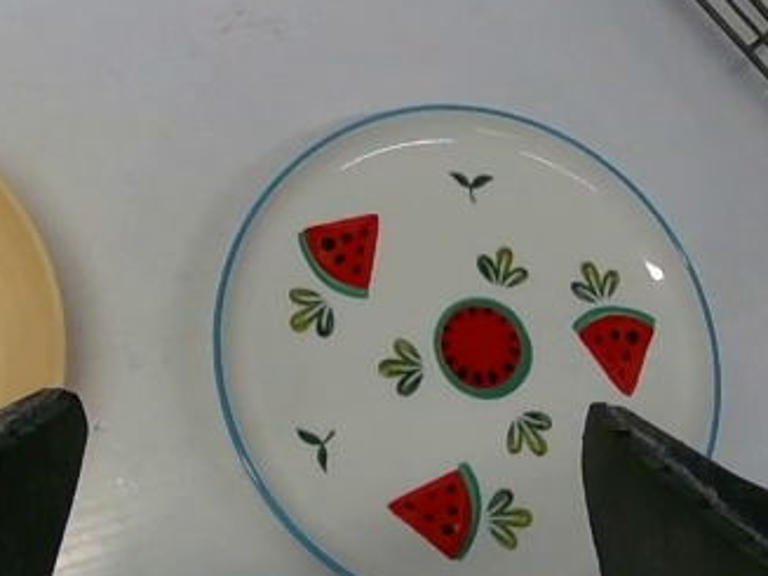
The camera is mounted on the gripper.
The fruit-marked plate seen at (449, 278) right of hand? Format: JSON -> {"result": true}
Determine whether a 91 mm forward translation of the gripper leaves the fingertips short of the point level with the fruit-marked plate seen at (449, 278). Format: JSON -> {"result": true}
